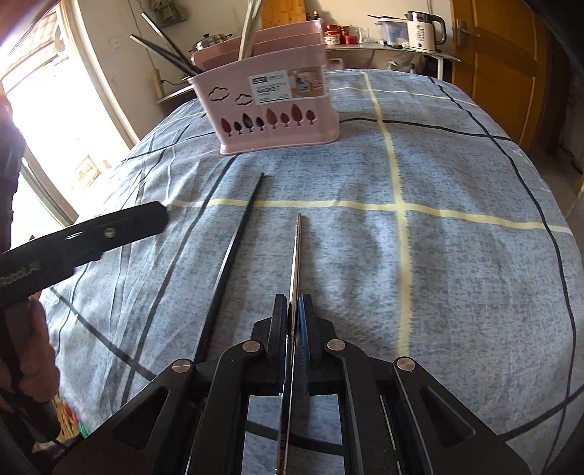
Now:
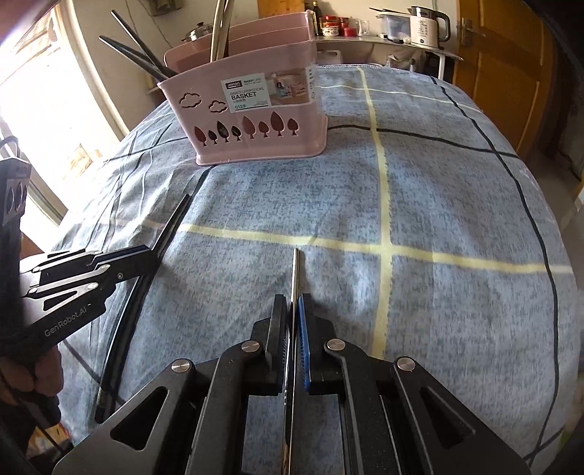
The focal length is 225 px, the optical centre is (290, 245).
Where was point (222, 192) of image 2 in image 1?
[249, 173]
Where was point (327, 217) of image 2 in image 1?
[347, 185]
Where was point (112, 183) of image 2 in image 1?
[134, 177]
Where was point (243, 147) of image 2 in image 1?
[266, 136]
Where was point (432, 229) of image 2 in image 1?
[437, 192]
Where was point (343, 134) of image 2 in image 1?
[353, 125]
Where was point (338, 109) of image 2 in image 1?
[347, 106]
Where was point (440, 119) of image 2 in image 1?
[438, 111]
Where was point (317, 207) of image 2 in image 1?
[338, 179]
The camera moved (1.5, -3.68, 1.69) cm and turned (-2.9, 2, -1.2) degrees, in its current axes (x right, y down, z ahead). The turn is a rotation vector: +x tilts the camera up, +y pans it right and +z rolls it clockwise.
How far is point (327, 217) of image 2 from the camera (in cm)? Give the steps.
Match in image 1: (347, 185)
Lens distortion: small
Without the rotation = (347, 185) rotated by (2.9, -2, 1.2) degrees = (341, 174)
Disparity in y = 174 − 217 = -43 px
Pixels from centre = 174 − 245 = -71 px
Depth = (focal length × move down − pixels from centre × move ahead) ÷ disparity = (225 × (-3.68) − (-71) × 1.69) ÷ (-43) = (-828 − (-119.99)) ÷ (-43) = -708.01 ÷ (-43) = 16.5 cm
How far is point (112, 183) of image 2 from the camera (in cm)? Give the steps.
Match in image 1: (134, 177)
Lens distortion: too large to triangulate
Estimated depth ≈ 26.8 cm
